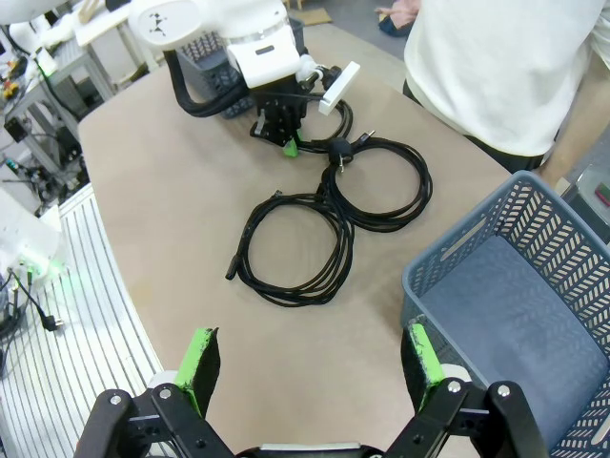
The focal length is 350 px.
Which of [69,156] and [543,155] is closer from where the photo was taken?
[543,155]

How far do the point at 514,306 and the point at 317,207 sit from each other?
0.31m

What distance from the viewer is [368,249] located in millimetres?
463

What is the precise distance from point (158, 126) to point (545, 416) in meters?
0.84

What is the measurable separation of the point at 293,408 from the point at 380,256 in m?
0.23

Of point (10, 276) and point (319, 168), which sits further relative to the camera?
point (10, 276)

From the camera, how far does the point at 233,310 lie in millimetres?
446

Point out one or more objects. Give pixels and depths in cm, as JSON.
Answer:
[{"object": "bundles", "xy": [291, 248], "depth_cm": 48.0}]

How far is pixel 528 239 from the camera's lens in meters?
0.39

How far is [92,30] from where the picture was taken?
47.24 inches

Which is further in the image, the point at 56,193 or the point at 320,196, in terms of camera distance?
the point at 56,193

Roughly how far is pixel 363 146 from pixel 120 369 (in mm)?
600

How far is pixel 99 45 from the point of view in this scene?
209.6 cm

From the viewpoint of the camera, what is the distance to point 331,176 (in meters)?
0.52

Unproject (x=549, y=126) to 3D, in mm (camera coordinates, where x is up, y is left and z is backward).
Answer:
(183, -408, -453)

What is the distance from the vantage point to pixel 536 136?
18.57 inches

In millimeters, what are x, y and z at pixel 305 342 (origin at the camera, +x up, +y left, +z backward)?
(-130, -1, -412)

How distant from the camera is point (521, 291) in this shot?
39.5 centimetres
